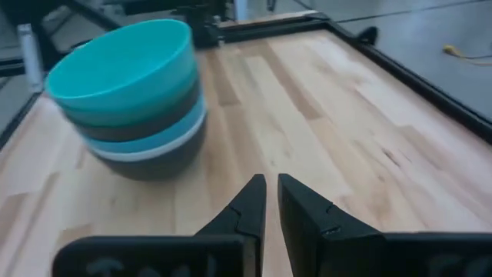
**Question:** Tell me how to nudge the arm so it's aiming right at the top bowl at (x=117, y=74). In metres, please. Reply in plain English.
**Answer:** Shift it 0.172 meters left and 0.023 meters up.

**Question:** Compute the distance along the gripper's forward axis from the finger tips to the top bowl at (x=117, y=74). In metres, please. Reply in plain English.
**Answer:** 0.220 meters in the pointing direction.

